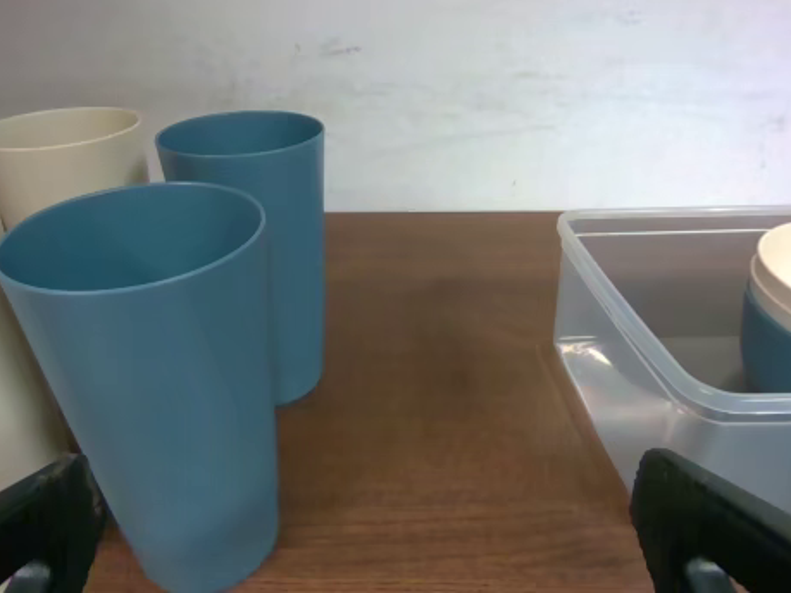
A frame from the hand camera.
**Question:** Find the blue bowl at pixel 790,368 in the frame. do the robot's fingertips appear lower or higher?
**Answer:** lower

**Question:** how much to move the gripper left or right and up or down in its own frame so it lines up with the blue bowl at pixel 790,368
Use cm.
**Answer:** right: 23.0, down: 10.3

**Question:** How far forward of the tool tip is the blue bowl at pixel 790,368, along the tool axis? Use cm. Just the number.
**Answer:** 18.3

